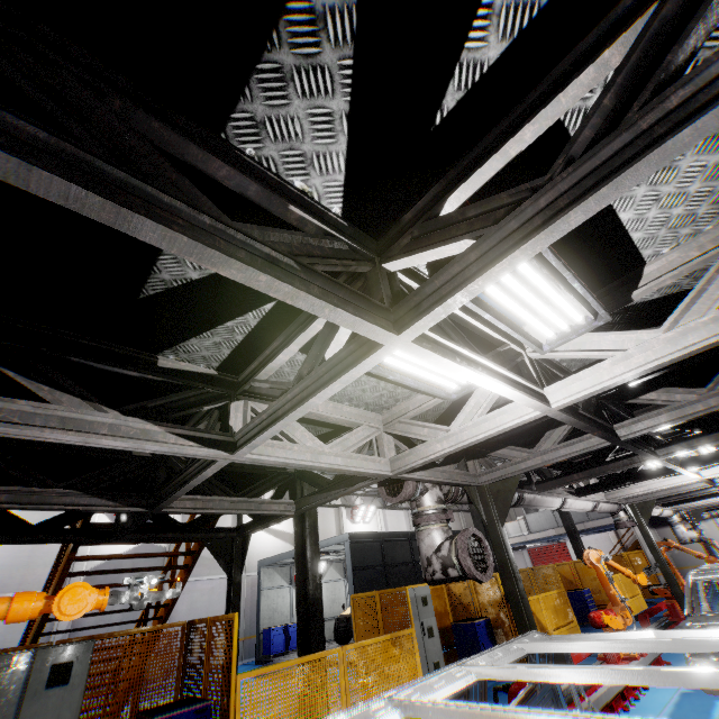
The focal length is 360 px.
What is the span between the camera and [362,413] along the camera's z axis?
15.0ft

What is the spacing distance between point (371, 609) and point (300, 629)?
2.10m

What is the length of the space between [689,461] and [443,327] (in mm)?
7475

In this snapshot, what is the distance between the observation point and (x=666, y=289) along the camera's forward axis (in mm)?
3279

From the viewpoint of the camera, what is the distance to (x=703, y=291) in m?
2.64

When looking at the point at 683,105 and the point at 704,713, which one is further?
the point at 704,713

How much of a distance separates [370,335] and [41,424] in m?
2.29

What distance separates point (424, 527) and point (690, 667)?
11.6ft

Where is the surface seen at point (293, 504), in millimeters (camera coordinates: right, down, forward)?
(-1025, 2270, 5609)

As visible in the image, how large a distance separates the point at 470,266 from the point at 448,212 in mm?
377

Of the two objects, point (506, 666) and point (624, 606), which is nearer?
point (506, 666)

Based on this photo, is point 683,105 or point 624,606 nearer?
point 683,105

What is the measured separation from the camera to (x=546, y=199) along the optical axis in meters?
1.53

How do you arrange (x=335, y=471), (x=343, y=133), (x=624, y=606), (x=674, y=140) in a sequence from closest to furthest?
1. (x=674, y=140)
2. (x=343, y=133)
3. (x=335, y=471)
4. (x=624, y=606)

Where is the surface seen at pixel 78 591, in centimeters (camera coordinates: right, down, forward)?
(-209, 172, 266)

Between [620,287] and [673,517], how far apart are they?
17157 mm

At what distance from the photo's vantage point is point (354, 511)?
28656 mm

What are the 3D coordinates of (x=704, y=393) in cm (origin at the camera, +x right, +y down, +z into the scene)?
(379, 38, 394)

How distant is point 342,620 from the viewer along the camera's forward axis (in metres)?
17.8

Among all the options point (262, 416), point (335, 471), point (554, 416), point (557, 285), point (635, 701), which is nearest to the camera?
point (557, 285)

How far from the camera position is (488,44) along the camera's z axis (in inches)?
62.6

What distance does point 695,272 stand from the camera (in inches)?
123

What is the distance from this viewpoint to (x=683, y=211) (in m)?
2.54
